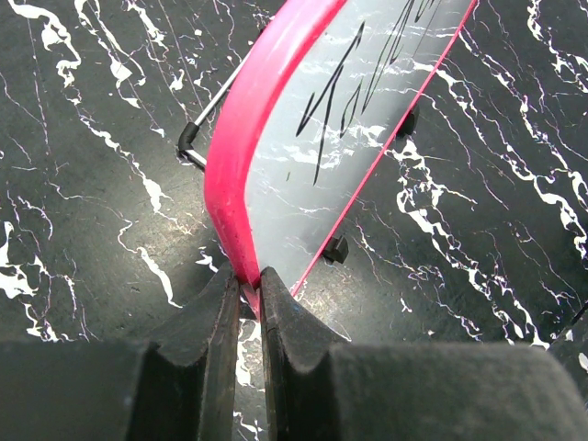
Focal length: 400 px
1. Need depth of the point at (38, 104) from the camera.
29.6 cm
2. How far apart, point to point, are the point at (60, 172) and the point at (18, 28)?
12.7 cm
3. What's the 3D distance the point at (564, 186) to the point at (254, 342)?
38.0 cm
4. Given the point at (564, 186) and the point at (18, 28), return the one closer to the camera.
the point at (18, 28)
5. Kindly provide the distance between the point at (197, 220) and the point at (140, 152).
7.3 cm
